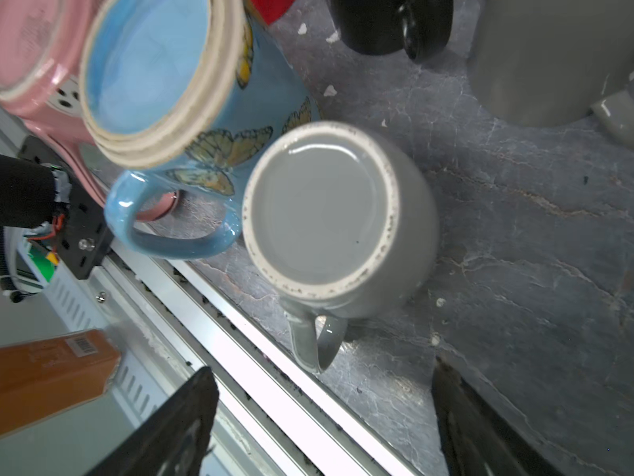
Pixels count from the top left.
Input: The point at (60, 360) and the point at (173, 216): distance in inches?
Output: 5.1
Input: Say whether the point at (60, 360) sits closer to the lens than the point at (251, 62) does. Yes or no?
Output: no
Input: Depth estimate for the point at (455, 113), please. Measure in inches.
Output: 6.6
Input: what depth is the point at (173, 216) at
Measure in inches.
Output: 9.7
